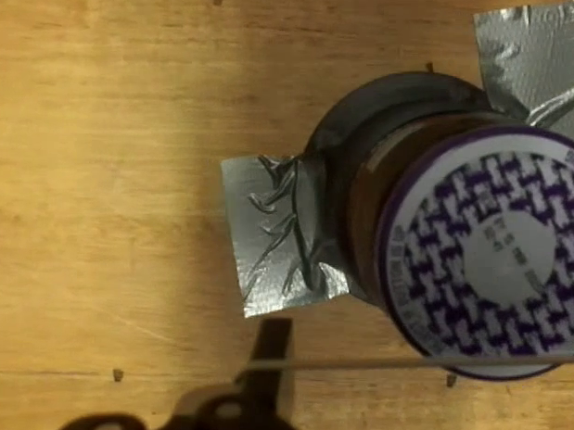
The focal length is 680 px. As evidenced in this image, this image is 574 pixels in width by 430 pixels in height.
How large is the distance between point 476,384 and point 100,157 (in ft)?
0.649

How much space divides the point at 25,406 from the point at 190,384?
7.4 cm

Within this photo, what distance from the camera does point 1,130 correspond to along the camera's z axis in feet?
0.970

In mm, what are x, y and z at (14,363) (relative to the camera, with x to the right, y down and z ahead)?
(-120, 66, 311)

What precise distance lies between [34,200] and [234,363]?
0.364ft

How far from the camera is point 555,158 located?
16.1cm

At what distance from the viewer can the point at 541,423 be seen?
1.031 ft

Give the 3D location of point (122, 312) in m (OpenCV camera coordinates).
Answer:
(-0.072, 0.044, 0.307)

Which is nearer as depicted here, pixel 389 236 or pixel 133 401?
pixel 389 236

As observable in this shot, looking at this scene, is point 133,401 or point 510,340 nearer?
point 510,340

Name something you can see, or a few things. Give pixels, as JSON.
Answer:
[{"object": "elastic", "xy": [353, 363]}]

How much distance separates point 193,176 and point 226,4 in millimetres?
73

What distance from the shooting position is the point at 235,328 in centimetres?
30.8

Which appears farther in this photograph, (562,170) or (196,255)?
(196,255)

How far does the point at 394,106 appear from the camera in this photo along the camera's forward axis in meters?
0.276

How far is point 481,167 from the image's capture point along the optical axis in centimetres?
16.1

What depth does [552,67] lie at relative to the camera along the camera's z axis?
28.9 cm

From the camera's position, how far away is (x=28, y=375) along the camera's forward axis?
312 millimetres
